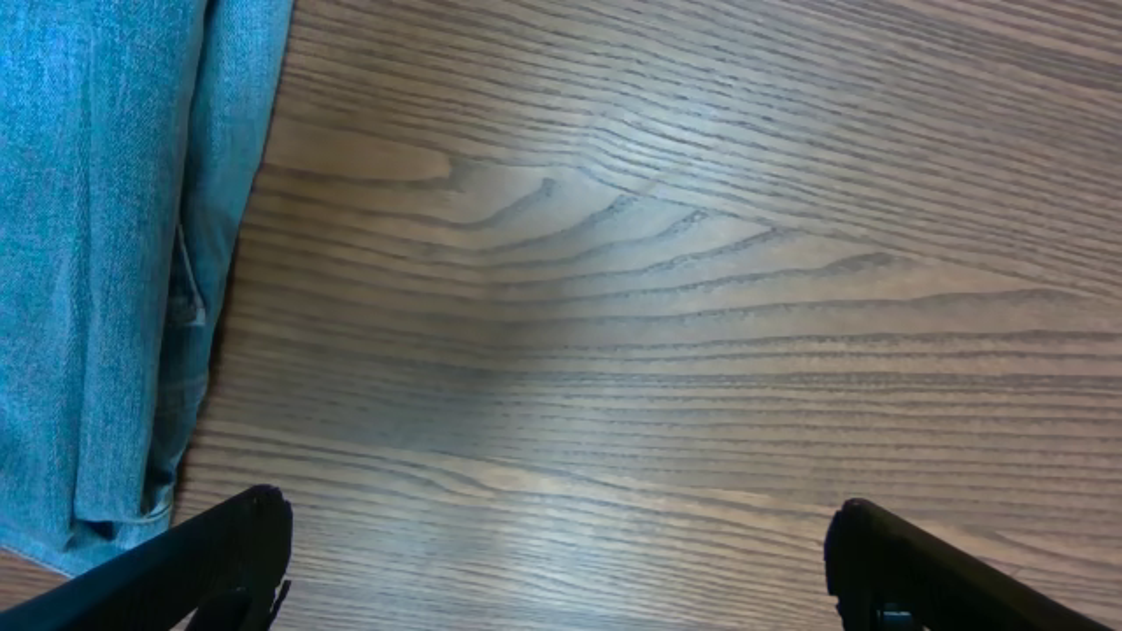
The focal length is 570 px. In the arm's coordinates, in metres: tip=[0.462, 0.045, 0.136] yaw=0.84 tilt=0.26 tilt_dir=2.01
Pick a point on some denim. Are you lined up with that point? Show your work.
Denim: at (137, 77)
Going straight down, the gripper lands at: (525, 323)
Offset right in the image ~ -0.106 m
Offset up in the image ~ 0.082 m
Image right, in the arm's axes = (cos(yaw), sin(yaw)) = (cos(0.84), sin(0.84)) = (0.667, 0.745)
Image up, in the arm's axes = (-sin(yaw), cos(yaw)) = (-0.745, 0.667)
Move = offset right * image right + offset up * image up = -0.106 * (0.667, 0.745) + 0.082 * (-0.745, 0.667) = (-0.132, -0.024) m
New position = tip + move = (0.462, 0.045) + (-0.132, -0.024) = (0.330, 0.021) m
Length of the move = sqrt((-0.132)**2 + (-0.024)**2) = 0.134 m
Lined up (within 0.02 m)? 0.134 >= 0.02, so no
